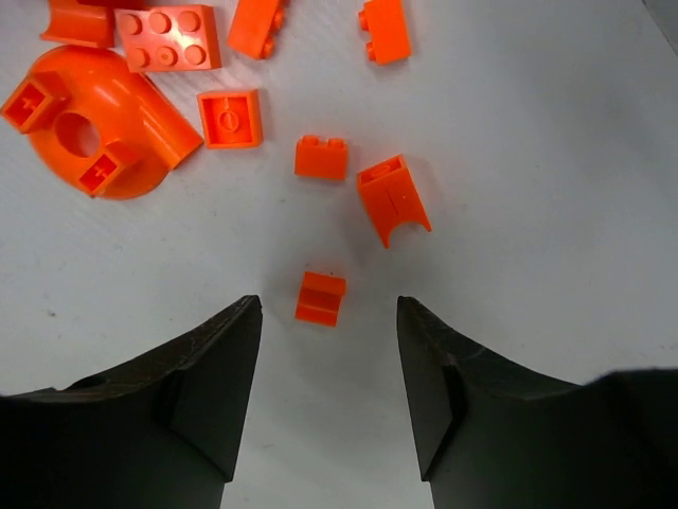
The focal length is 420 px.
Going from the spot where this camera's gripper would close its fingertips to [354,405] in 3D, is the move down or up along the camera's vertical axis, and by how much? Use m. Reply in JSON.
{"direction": "down", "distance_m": 0.048}

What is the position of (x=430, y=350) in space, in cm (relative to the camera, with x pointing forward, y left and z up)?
(9.4, -2.0, -2.0)

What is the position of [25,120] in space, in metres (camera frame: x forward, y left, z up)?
(0.114, 0.088, 0.039)

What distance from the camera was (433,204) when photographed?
0.14m

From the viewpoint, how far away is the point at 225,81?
123 mm

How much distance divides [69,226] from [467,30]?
146 millimetres

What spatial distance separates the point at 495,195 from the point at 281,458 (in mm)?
157

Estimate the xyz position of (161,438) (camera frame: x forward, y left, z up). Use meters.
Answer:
(0.072, 0.032, -0.031)

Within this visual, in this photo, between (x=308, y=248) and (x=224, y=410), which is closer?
(x=224, y=410)

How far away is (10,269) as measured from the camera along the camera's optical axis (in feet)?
0.51

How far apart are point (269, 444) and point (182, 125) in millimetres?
148

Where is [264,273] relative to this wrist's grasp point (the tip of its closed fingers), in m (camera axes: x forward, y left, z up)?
(0.004, 0.023, 0.012)

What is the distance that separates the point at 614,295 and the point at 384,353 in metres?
0.09

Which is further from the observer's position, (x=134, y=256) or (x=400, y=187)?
(x=134, y=256)

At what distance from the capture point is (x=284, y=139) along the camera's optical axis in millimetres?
131

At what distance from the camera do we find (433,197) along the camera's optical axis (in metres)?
0.14

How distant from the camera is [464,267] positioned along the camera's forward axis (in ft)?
0.49

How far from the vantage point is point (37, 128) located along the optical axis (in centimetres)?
11.7

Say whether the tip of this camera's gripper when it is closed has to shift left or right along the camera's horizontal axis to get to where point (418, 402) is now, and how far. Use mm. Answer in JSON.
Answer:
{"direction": "right", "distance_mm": 26}

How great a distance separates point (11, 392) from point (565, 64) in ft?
0.83

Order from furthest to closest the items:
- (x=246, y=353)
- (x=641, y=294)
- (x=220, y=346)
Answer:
(x=641, y=294)
(x=246, y=353)
(x=220, y=346)

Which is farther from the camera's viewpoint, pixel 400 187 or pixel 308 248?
pixel 308 248

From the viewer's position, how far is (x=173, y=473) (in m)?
0.08

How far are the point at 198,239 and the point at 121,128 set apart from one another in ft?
0.14

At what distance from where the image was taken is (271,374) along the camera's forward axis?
17.7cm

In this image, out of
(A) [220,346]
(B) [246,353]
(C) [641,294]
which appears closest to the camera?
(A) [220,346]

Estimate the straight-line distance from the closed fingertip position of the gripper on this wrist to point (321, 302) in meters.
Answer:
0.004
